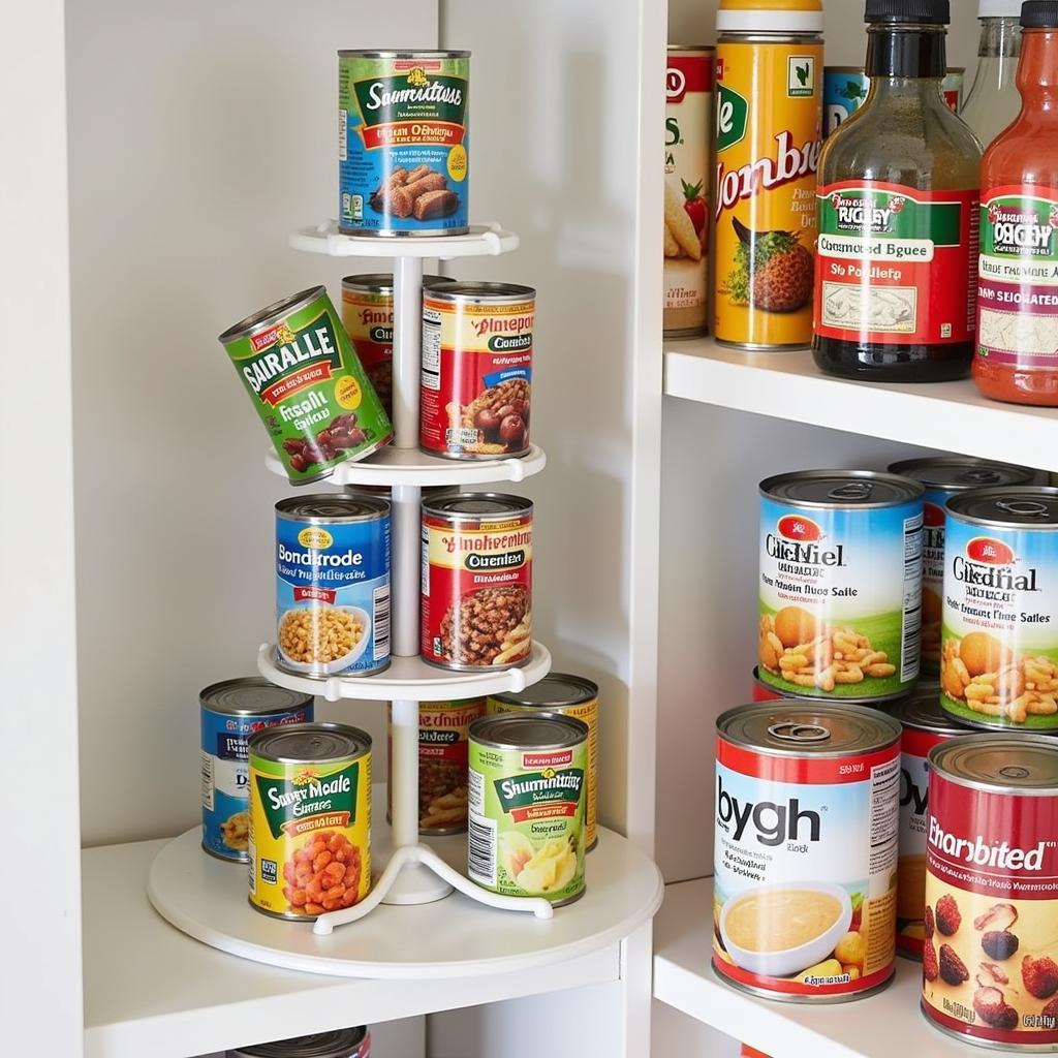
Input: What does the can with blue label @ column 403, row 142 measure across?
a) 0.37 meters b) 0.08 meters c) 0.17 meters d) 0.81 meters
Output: b
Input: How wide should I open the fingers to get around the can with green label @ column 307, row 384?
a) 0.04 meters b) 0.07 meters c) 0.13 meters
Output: b
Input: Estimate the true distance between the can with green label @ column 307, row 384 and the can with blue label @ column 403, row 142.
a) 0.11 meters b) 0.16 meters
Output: b
